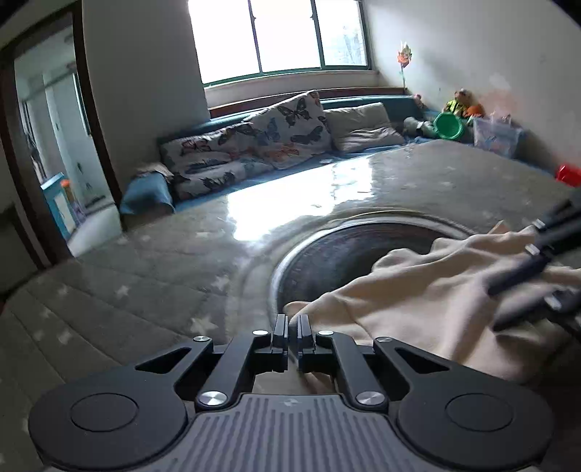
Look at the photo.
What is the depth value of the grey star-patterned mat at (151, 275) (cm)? About 31 cm
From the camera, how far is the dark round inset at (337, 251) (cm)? About 30 cm
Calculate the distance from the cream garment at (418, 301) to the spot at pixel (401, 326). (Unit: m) About 0.03 m
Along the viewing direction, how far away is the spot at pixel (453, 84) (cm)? About 171 cm
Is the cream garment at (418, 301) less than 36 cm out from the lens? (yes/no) Yes
